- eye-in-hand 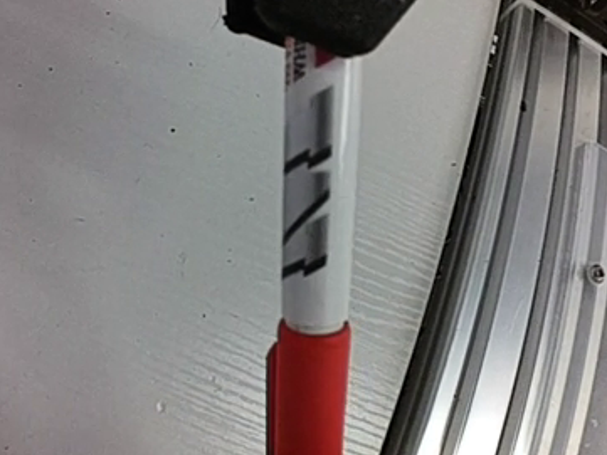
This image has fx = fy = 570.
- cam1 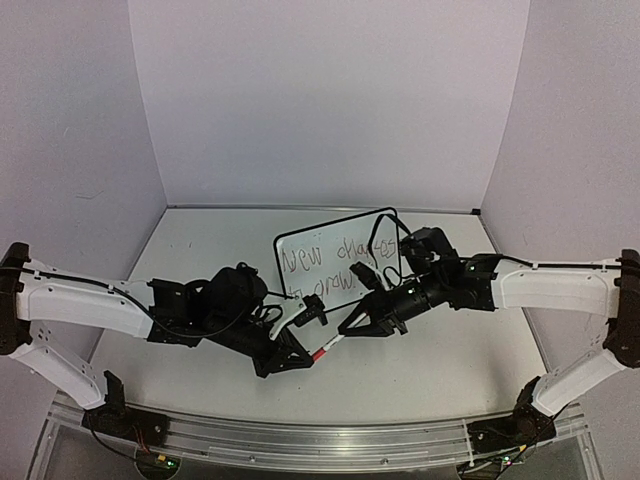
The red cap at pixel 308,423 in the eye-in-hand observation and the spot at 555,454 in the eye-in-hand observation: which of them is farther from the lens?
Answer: The spot at 555,454 in the eye-in-hand observation
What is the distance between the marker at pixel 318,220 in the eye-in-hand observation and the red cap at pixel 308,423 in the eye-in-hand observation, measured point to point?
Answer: Around 3.2 centimetres
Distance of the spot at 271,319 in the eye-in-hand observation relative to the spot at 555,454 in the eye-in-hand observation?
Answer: Around 15.2 centimetres
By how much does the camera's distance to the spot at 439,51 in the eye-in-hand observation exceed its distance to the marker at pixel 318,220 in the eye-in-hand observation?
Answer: Around 24.3 centimetres
